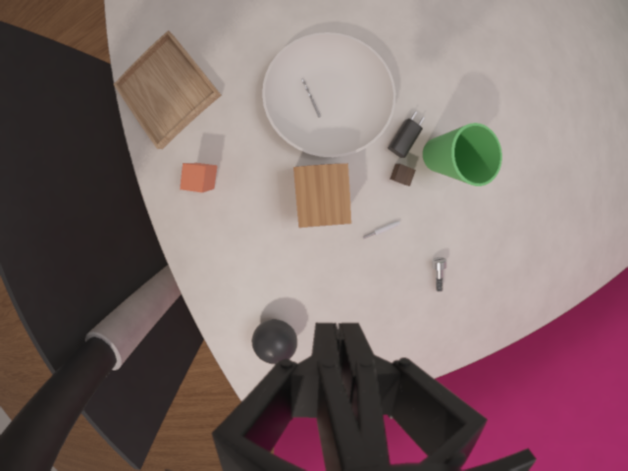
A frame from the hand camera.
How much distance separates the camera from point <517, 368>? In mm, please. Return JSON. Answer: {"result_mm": 500}
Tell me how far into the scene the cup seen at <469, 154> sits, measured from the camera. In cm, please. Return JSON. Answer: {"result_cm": 31.7}
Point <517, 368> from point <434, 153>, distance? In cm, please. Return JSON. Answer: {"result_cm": 56.0}
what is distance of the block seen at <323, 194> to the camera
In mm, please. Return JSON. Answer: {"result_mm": 309}
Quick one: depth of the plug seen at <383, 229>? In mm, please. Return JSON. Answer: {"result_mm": 377}
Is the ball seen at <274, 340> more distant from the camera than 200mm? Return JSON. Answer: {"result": true}
